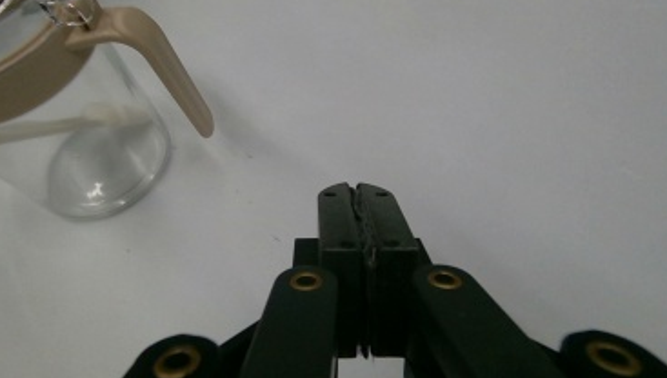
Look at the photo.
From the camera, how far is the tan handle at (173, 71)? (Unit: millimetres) 155 mm.
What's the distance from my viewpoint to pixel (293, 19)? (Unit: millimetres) 273 mm.
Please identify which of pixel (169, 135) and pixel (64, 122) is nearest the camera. Pixel (64, 122).
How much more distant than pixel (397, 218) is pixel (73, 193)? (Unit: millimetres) 93 mm.
